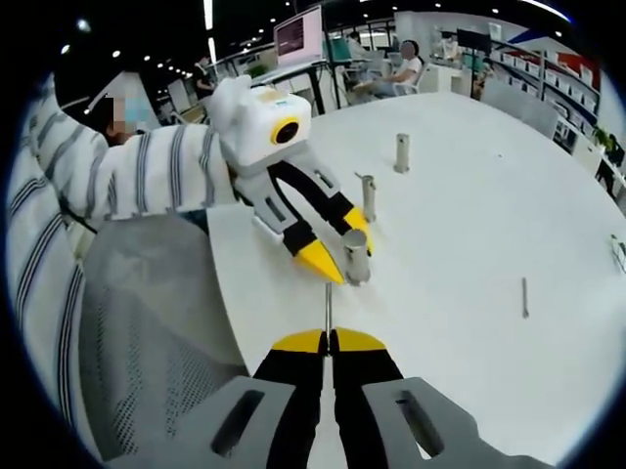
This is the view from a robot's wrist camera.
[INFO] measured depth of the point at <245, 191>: 16.6 cm.
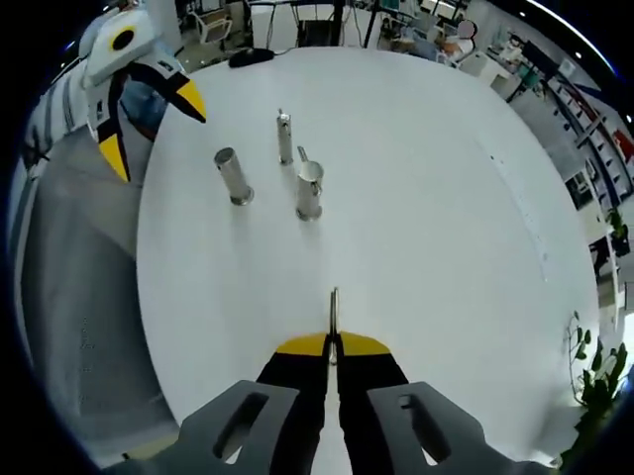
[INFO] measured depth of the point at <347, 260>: 19.1 cm.
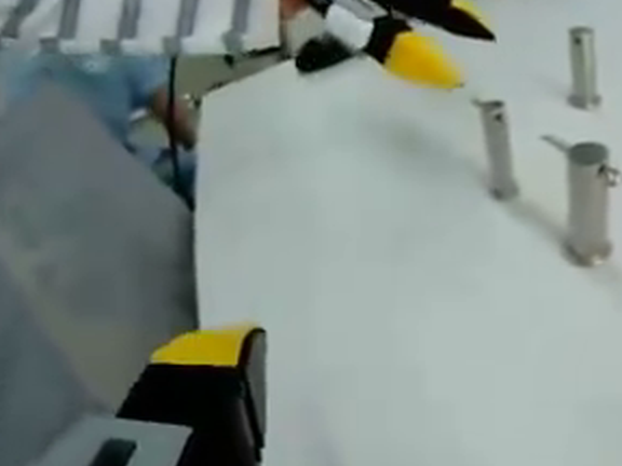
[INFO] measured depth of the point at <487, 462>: 15.4 cm.
